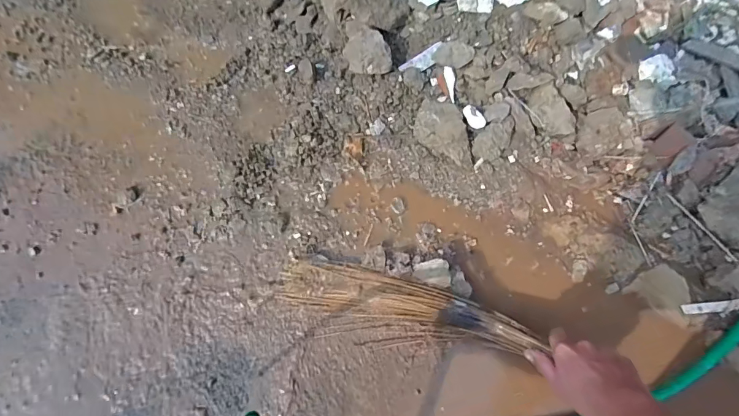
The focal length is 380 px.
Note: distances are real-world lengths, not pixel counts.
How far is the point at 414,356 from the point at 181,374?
356 millimetres

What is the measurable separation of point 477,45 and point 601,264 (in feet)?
1.503

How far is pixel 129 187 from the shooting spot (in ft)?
2.252

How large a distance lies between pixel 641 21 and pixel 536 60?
0.654ft

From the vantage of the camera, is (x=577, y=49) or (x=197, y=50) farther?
(x=197, y=50)

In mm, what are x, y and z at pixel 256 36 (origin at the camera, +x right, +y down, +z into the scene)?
(-244, -371, 826)

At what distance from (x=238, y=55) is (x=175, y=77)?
0.136 m

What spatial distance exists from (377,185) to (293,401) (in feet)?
1.238

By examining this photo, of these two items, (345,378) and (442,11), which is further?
(442,11)

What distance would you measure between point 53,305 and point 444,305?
62.1cm

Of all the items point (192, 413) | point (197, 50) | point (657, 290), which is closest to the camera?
point (192, 413)

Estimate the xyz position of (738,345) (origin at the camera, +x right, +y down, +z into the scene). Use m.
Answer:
(0.572, 0.214, 0.593)

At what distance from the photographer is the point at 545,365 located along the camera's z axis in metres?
0.521

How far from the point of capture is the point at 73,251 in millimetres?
640

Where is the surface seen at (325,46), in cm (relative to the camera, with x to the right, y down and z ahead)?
(-9.2, -33.8, 79.8)

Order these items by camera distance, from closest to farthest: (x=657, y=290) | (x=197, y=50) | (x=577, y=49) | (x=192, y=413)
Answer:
1. (x=192, y=413)
2. (x=657, y=290)
3. (x=577, y=49)
4. (x=197, y=50)

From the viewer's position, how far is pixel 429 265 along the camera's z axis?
2.010ft

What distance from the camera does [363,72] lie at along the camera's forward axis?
0.728 metres

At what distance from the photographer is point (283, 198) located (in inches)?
26.93

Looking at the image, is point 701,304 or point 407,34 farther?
point 407,34

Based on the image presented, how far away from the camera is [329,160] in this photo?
28.14 inches

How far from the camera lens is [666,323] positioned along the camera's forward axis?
1.992 feet

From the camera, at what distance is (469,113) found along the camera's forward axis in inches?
27.90
